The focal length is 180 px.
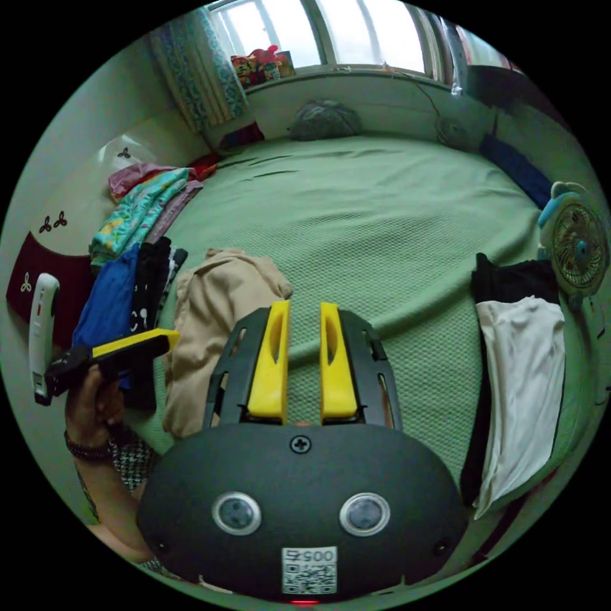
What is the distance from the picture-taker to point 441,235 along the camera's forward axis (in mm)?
283

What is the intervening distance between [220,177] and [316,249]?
81.4 cm

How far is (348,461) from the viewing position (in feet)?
0.13

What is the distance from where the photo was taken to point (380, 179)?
42.6 cm

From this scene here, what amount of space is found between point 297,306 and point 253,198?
0.42m

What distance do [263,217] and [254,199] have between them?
0.426 feet

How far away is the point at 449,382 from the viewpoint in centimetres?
18.2

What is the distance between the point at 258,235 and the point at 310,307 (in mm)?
224

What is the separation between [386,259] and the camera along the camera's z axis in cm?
29.1

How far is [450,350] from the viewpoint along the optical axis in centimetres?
19.7

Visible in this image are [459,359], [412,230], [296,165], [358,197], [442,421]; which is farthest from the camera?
[296,165]

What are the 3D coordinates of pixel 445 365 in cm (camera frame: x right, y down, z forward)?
(18.9, 7.5, 19.1)

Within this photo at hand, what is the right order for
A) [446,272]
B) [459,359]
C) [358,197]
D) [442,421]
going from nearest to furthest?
1. [442,421]
2. [459,359]
3. [446,272]
4. [358,197]

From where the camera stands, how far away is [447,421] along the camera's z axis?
16.2 centimetres

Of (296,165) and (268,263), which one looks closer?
(268,263)

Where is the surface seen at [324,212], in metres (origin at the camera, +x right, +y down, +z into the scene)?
(0.040, -0.221, 0.369)

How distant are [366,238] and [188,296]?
1.194 feet

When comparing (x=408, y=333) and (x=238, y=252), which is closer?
(x=408, y=333)

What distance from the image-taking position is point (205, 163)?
75.1cm

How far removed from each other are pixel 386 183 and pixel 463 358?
0.48m

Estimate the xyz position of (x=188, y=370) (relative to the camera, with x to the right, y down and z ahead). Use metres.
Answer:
(-0.197, 0.100, 0.245)

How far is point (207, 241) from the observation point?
415 millimetres

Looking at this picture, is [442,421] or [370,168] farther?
[370,168]
